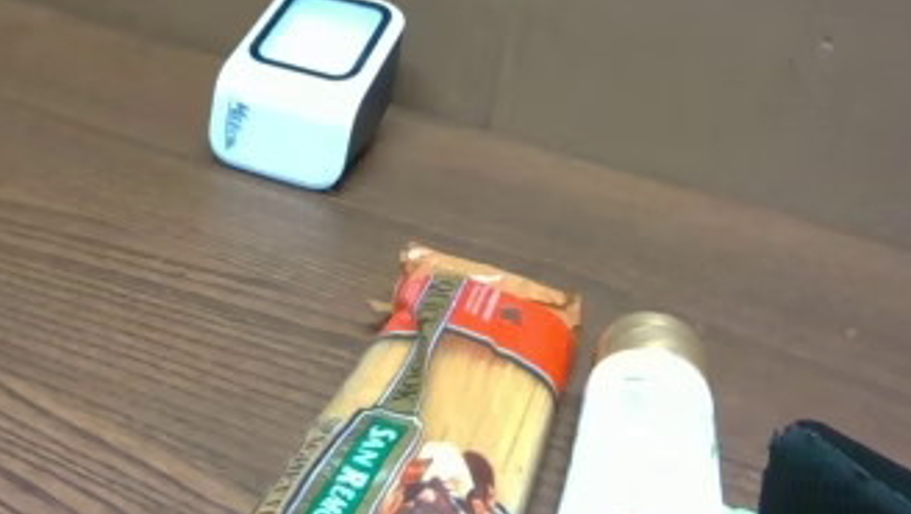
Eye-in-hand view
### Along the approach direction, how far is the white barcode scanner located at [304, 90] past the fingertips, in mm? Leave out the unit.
420

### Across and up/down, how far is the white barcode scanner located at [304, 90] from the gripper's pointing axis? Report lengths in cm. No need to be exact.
2 to the left, then 13 down

